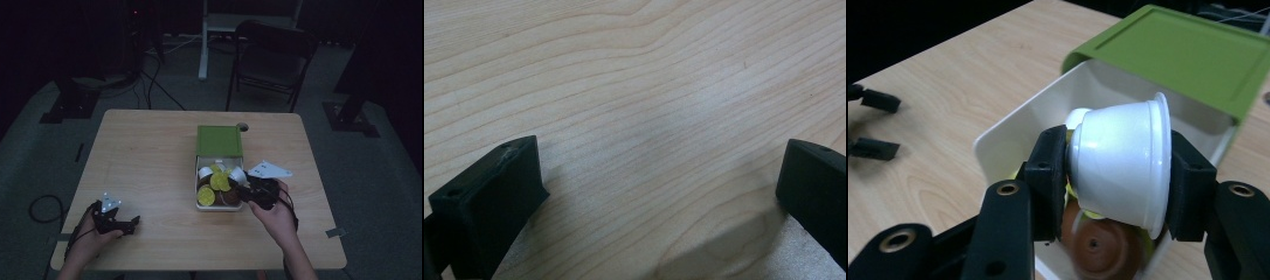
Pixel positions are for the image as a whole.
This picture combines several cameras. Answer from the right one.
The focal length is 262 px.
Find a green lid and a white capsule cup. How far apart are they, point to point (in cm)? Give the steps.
Green lid: at (1182, 52), depth ≈ 22.1 cm
White capsule cup: at (1123, 167), depth ≈ 8.1 cm
Gap across the image ≈ 10.8 cm
Depth gap = 22.1 − 8.1 = 14.0 cm
Distance = √(gap across the image² + depth gap²) = √(10.8² + 14.0²) = 17.7 cm
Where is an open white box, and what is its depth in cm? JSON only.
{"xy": [1009, 133], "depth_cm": 19.9}
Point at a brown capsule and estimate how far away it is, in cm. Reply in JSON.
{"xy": [1096, 244], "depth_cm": 15.7}
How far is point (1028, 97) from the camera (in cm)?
38.1
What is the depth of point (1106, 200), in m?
0.085
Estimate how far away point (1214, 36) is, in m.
0.238
